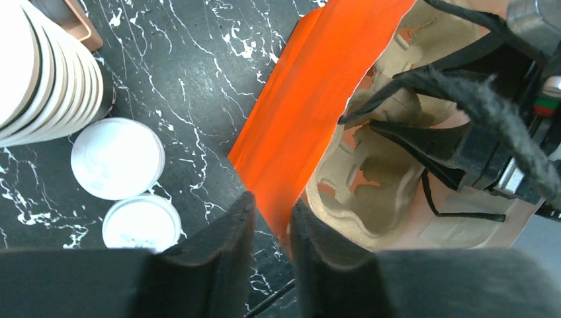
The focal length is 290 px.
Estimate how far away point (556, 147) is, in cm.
10.8
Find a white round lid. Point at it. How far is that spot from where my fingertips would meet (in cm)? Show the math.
Where the fingertips would meet: pixel (270, 195), depth ~ 14.9 cm
White round lid: pixel (141, 221), depth ~ 34.4 cm
Forward = object depth - fingertip depth = 34.4 - 14.9 = 19.5 cm
Right of the fingertips ~ -16.0 cm
Down from the fingertips ~ 5.5 cm
Total distance = sqrt(forward**2 + right**2 + down**2) = sqrt(19.5**2 + (-16.0)**2 + 5.5**2) = 25.8 cm
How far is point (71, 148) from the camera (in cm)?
32.5
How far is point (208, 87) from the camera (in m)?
0.357
